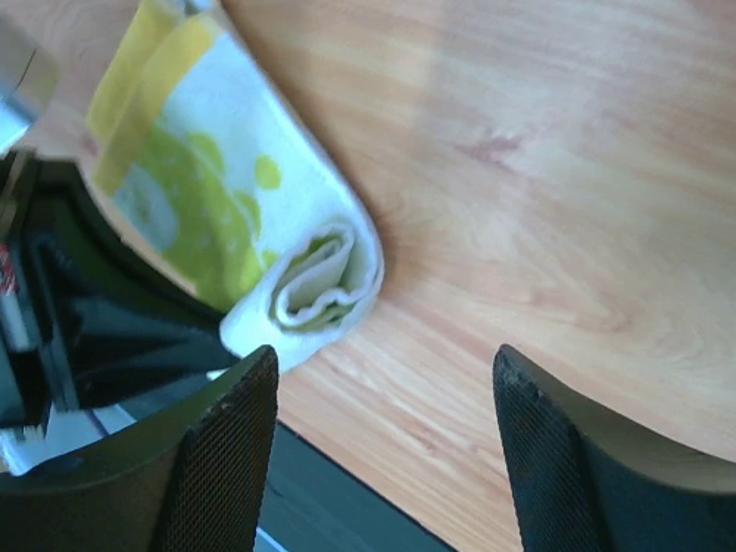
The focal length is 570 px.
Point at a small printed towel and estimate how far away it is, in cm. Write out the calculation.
Location: (209, 165)
Endpoints: (122, 39), (330, 341)
Apparent size = sqrt((330 - 122)**2 + (341 - 39)**2) = 367 px
Physical size ~ 16.0 cm
Depth = focal length * physical size / apparent size = 570 * 16.0 / 367 = 24.9 cm
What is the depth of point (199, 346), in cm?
26.6
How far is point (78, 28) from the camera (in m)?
0.289
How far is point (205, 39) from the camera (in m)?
0.214
